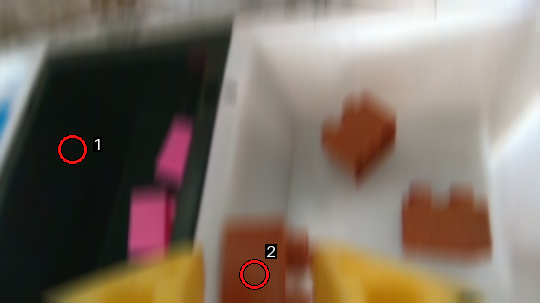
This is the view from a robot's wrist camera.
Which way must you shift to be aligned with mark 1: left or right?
left
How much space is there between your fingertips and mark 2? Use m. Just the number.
0.004
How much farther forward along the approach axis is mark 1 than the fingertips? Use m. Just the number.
0.114
